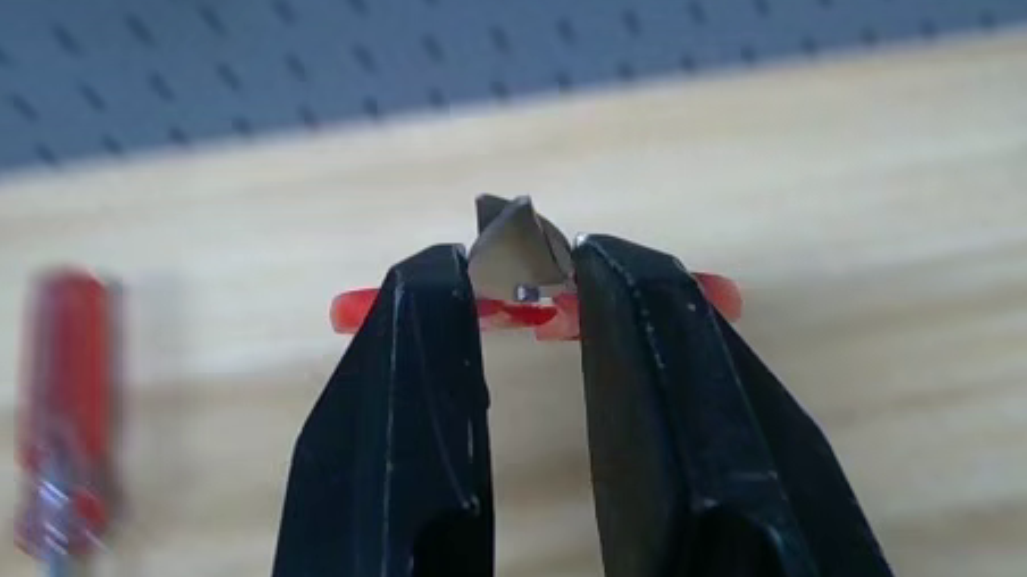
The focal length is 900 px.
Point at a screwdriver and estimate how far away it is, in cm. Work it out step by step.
Position in the image: (64, 419)
Opposite edges: (21, 503), (110, 503)
Apparent size = 110 − 21 = 89 px
Actual size ≈ 2.3 cm
Distance = focal length × actual size / apparent size = 900 × 2.3 / 89 = 23.3 cm
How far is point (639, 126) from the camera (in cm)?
32.3
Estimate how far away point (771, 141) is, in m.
0.311
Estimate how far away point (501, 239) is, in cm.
10.6
